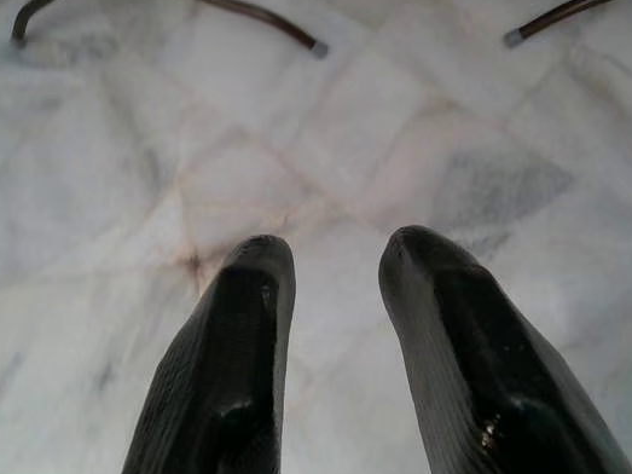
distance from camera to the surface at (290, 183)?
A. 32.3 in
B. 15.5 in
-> A.
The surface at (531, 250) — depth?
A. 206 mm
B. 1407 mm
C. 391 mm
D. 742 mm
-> D.
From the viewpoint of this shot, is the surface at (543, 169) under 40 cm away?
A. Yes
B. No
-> B.
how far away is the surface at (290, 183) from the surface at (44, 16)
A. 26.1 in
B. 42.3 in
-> A.
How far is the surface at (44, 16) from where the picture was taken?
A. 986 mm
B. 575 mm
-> A.
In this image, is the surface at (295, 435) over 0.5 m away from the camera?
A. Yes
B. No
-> A.
